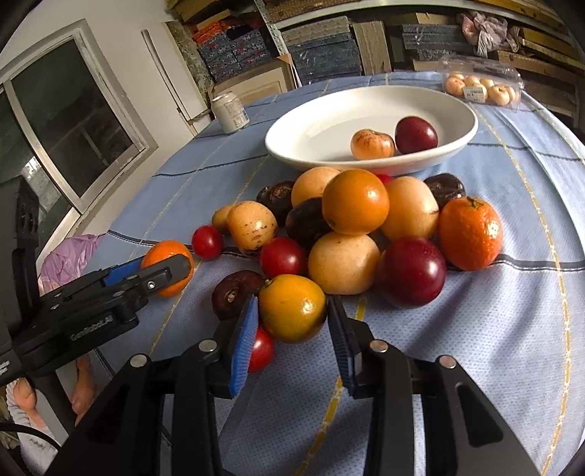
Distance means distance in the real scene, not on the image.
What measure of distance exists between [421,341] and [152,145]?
1580 mm

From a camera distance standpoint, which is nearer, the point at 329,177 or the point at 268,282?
the point at 268,282

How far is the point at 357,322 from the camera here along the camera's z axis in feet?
0.299

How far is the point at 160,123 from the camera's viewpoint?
1.175 meters

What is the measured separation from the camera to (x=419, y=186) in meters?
0.127

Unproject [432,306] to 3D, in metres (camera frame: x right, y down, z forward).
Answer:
(0.083, 0.040, 0.116)

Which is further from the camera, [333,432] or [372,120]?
[372,120]

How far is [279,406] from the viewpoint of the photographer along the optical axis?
10.7 centimetres

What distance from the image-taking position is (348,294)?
0.135m

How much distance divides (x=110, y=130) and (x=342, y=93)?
4.615 feet

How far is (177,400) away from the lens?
0.048 m

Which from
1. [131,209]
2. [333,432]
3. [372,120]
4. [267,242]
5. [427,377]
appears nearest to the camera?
[427,377]

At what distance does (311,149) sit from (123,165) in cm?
136.6

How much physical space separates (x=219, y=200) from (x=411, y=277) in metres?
0.240

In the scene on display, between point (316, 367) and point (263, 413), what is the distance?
4.2 cm

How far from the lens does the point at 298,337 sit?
0.366 feet

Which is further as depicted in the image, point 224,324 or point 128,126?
point 128,126

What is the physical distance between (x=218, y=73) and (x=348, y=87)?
138.8 cm

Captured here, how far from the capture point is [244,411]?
0.110 m

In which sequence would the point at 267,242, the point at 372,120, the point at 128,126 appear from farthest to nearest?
the point at 128,126, the point at 372,120, the point at 267,242

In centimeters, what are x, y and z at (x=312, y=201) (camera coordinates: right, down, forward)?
(1.3, -2.4, 15.3)

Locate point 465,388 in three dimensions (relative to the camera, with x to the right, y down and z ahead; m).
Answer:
(0.055, 0.047, 0.047)

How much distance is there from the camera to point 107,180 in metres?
1.013
